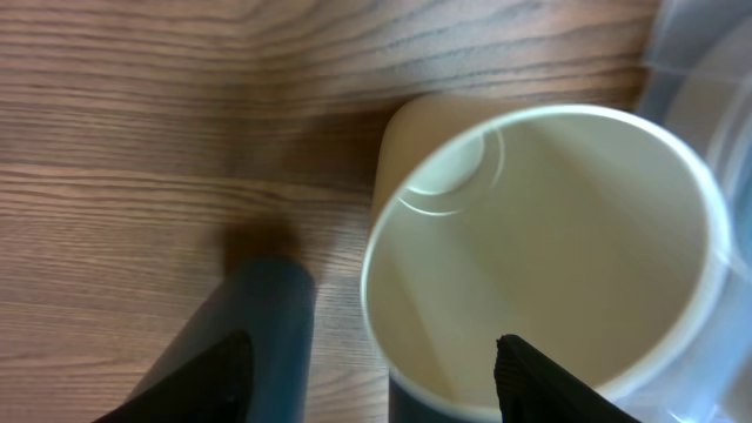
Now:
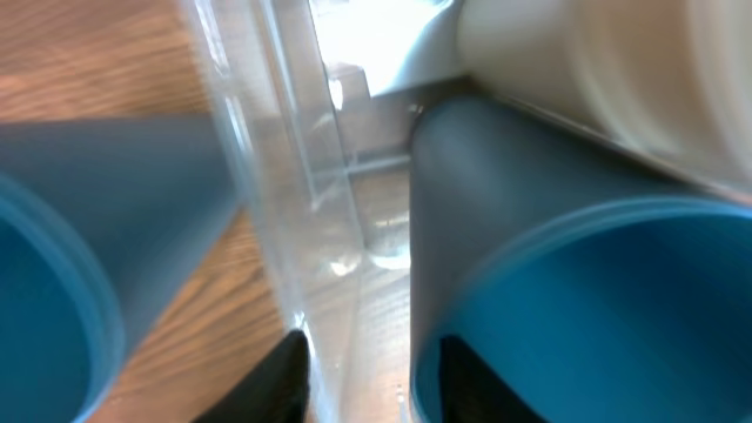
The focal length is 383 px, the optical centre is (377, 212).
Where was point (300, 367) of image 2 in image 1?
on the gripper
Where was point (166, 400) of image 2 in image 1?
out of view
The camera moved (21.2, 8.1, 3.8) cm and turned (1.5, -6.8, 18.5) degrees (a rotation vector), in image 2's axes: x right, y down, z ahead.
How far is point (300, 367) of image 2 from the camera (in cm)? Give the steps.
Same point in image 1: it moves with the camera, so can't triangulate
Depth ≈ 8.4 cm
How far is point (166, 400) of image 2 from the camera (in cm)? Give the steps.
Same point in image 1: out of view, so can't triangulate
Depth ≈ 31.2 cm
